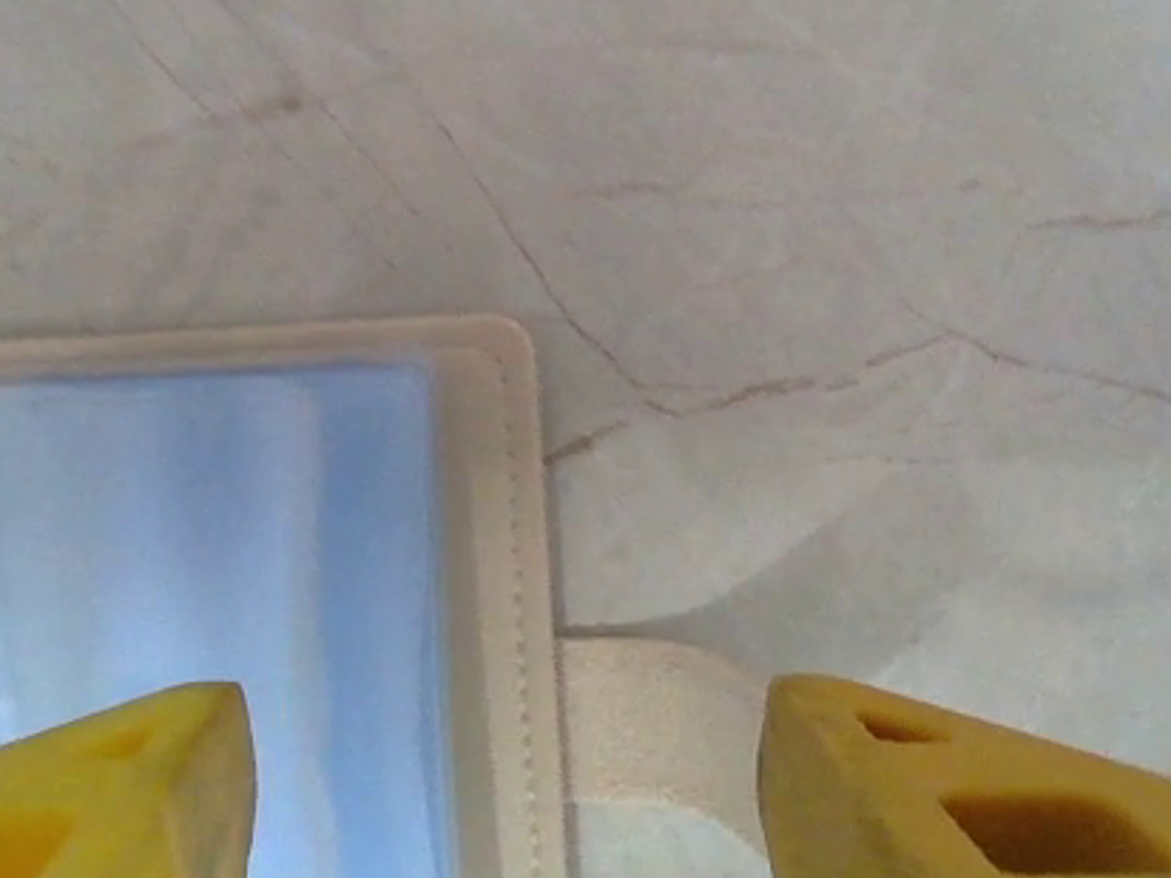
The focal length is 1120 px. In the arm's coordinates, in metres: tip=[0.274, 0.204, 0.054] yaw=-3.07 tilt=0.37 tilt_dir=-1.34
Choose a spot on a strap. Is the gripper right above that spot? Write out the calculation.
Strap: at (669, 728)
Going straight down, the gripper lands at: (522, 569)
Error right in the image ≈ 0.018 m
Error up in the image ≈ -0.021 m
Image right, in the arm's axes = (cos(yaw), sin(yaw)) = (cos(-3.07), sin(-3.07)) = (-0.997, -0.072)
Image up, in the arm's axes = (-sin(yaw), cos(yaw)) = (0.072, -0.997)
Move = error right × image right + error up × image up = 0.018 × (-0.997, -0.072) + (-0.021) × (0.072, -0.997) = (-0.019, 0.020) m
Target = tip + move = (0.274, 0.204) + (-0.019, 0.020) = (0.255, 0.224) m
Distance to move = √((-0.019)² + 0.020²) = 0.028 m
Lined up (within 0.02 m)? 0.028 ≥ 0.02, so no
